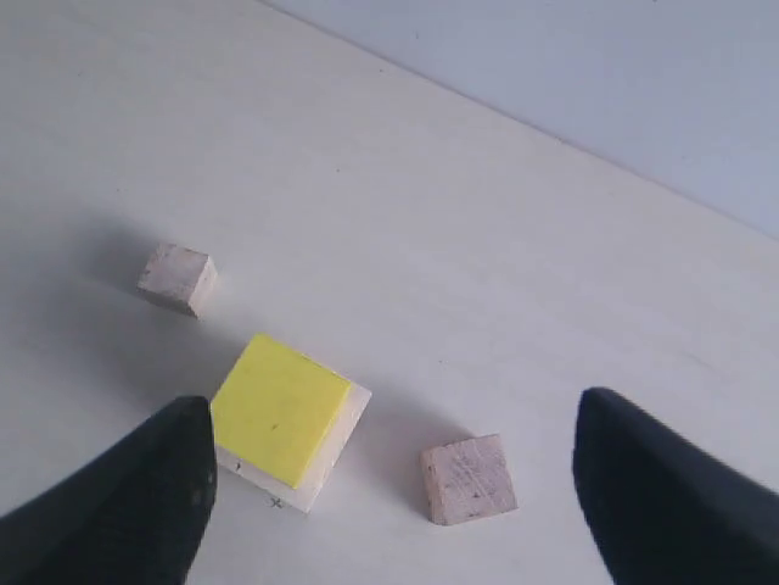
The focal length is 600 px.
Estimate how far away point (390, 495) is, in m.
0.44
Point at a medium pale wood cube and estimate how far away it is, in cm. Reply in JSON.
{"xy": [469, 486], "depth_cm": 39.5}
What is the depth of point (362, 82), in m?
0.56
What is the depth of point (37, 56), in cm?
53.4
